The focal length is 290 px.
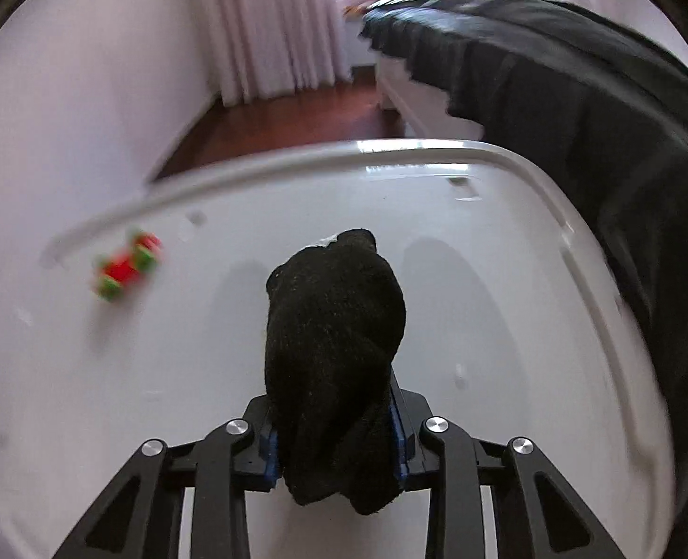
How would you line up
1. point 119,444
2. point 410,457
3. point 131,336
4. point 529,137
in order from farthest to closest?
point 529,137, point 131,336, point 119,444, point 410,457

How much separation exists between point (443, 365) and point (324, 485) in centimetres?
8.4

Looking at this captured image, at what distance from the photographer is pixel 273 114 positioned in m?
1.311

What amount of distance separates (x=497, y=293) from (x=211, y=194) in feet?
0.816

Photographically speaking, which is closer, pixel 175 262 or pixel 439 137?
pixel 175 262

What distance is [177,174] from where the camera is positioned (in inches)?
40.80

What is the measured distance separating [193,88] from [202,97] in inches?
4.75

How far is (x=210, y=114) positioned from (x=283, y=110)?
0.459 m

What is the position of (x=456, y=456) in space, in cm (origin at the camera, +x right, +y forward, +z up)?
(2.9, 6.0, -4.4)

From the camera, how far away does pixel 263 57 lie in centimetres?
127.8

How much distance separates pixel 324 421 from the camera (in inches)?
2.92

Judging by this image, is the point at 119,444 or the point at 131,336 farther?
the point at 131,336

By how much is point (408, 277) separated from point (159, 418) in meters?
0.169

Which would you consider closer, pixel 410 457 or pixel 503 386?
pixel 410 457

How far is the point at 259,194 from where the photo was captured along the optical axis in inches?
9.19

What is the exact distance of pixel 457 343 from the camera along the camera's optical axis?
0.139 meters

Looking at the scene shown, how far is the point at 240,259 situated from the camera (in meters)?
0.191

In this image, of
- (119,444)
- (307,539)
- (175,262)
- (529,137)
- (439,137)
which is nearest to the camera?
(307,539)

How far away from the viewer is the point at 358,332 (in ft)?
0.276

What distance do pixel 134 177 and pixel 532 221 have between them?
1.124 metres

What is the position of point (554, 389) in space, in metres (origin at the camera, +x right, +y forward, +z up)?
(0.112, 0.115, -0.055)

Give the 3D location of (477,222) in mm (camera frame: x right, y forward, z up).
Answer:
(95, 189, 42)

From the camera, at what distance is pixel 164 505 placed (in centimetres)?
4.4
